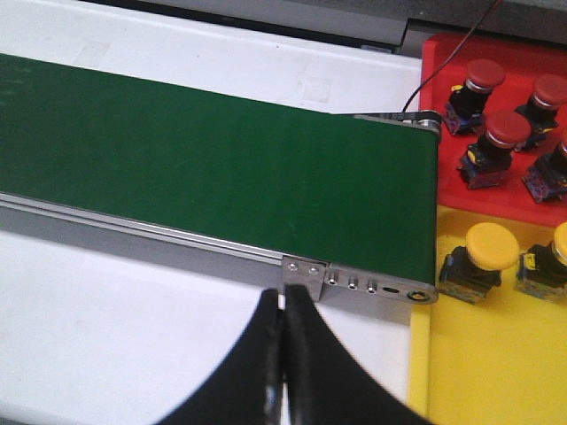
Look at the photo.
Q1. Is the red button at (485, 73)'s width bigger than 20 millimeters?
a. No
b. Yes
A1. b

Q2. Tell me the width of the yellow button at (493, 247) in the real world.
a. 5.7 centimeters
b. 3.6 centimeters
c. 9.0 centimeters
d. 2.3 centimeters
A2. b

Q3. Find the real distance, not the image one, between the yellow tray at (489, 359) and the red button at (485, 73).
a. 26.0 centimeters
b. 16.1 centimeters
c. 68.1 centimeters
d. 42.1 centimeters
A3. a

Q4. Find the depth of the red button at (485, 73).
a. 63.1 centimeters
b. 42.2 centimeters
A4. b

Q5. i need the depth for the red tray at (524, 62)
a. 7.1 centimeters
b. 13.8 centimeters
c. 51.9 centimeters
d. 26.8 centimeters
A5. c

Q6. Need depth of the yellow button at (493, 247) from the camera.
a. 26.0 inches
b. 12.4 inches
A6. b

